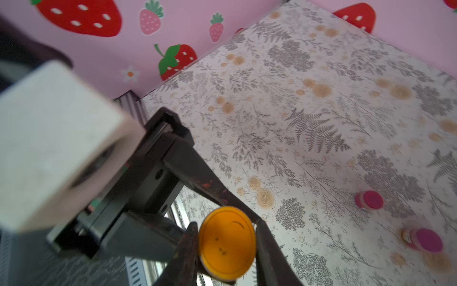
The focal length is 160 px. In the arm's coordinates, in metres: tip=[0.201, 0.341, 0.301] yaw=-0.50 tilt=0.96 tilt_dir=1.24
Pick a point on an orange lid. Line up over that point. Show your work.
Orange lid: at (227, 243)
Going straight down, the gripper lands at: (226, 231)
Offset right in the picture ~ 0.003 m
Offset up in the picture ~ -0.005 m
Picture right, in the arm's axes = (cos(yaw), sin(yaw)) = (cos(-0.50), sin(-0.50)) = (0.878, -0.479)
Picture up, in the arm's axes = (-sin(yaw), cos(yaw)) = (0.479, 0.878)
Move = offset right * picture right + offset up * picture up = 0.003 * (0.878, -0.479) + (-0.005) * (0.479, 0.878) = (0.000, -0.006) m
Target = tip + move = (0.201, 0.341) + (0.000, -0.006) = (0.201, 0.335) m
Length of the move = sqrt(0.000**2 + (-0.006)**2) = 0.006 m
Lined up already (within 0.02 m)? 0.006 < 0.02, so yes
